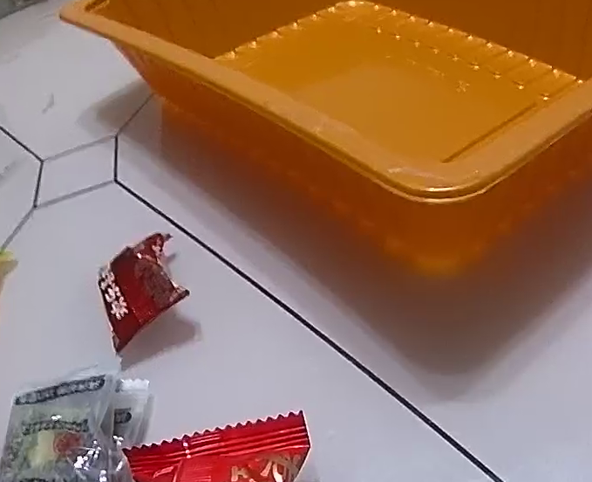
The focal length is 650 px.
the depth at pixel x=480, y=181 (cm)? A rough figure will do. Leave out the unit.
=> 16
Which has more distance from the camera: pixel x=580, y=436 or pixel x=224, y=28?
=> pixel x=224, y=28
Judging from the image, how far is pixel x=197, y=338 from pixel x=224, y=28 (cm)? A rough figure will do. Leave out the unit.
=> 23
